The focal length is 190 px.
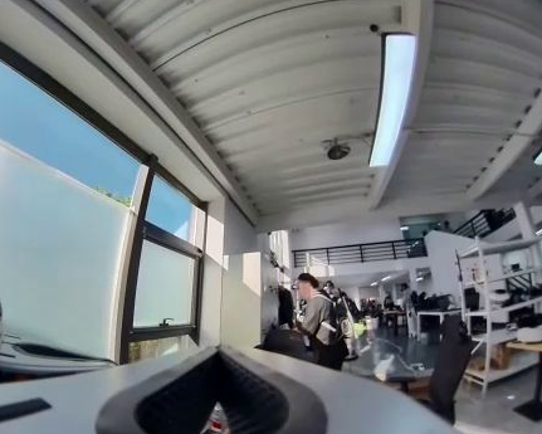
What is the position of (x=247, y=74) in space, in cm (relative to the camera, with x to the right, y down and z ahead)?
(-11.6, -100.5, 121.2)

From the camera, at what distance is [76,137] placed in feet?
2.563

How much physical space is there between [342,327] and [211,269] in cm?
138.3

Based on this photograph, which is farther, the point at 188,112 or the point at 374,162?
the point at 374,162

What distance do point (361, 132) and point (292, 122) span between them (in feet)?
2.212

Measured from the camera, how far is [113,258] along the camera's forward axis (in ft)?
3.111

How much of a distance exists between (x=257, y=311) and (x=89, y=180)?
1658 millimetres

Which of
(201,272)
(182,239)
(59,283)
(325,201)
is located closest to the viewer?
(59,283)

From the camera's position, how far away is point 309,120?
5.314 feet

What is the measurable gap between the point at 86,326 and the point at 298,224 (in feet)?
8.996

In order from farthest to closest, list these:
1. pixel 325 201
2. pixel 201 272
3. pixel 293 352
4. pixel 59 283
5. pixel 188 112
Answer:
pixel 325 201 > pixel 201 272 > pixel 188 112 > pixel 293 352 > pixel 59 283

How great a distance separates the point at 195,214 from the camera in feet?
6.644

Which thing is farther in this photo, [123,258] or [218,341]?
[218,341]

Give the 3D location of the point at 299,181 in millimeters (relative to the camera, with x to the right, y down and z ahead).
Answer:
(359, -432, 2400)

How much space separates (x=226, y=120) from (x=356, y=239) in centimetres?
409.9

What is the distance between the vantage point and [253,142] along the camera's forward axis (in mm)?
1792

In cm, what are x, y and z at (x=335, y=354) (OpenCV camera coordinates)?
(63.3, 116.8, 143.3)

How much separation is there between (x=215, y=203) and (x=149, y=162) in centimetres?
92.0

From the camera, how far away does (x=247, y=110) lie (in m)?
1.470

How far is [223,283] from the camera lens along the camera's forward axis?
1.720m

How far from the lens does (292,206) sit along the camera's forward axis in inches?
115.31

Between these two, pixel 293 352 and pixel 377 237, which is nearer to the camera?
pixel 293 352

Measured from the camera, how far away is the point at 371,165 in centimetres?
167.8
